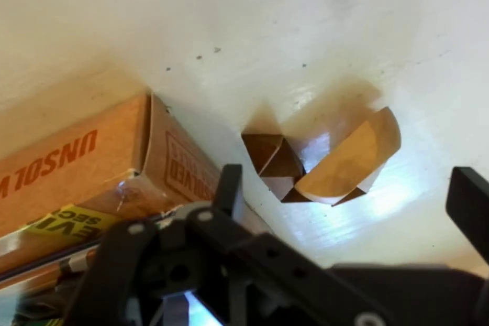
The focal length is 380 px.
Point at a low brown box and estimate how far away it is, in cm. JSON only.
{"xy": [120, 167], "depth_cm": 15.5}
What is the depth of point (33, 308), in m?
0.199
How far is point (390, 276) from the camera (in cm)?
9.3
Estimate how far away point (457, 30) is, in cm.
19.4
